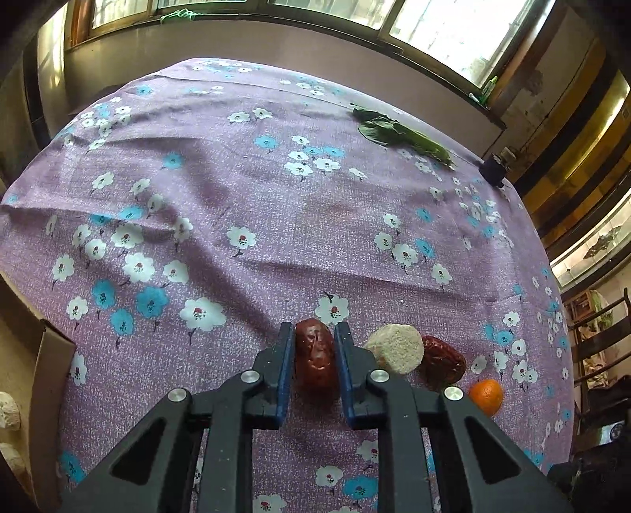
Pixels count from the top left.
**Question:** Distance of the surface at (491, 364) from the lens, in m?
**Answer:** 0.170 meters

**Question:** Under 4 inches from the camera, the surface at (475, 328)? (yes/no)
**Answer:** no

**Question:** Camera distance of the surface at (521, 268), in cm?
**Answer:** 28.0 centimeters

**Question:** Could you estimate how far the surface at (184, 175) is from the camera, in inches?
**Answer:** 7.1 inches

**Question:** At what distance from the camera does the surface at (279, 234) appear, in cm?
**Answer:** 17.5 centimeters

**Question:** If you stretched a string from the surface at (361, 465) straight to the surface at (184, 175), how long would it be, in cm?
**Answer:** 25.5 centimeters

